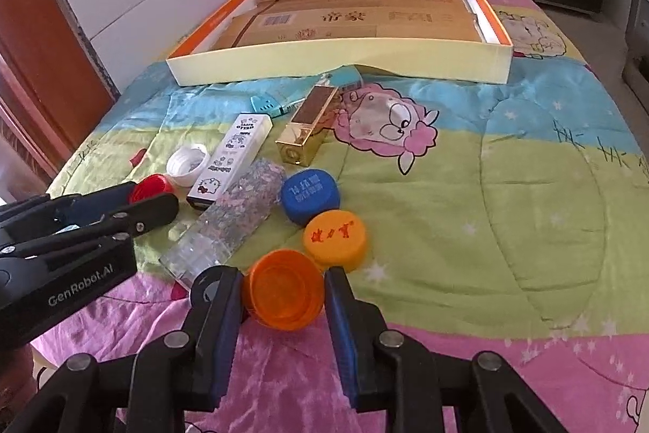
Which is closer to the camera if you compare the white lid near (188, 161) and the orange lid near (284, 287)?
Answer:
The orange lid is the nearer one.
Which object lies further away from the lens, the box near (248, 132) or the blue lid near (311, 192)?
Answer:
That's the box.
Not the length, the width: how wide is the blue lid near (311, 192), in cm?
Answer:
About 3.0 cm across.
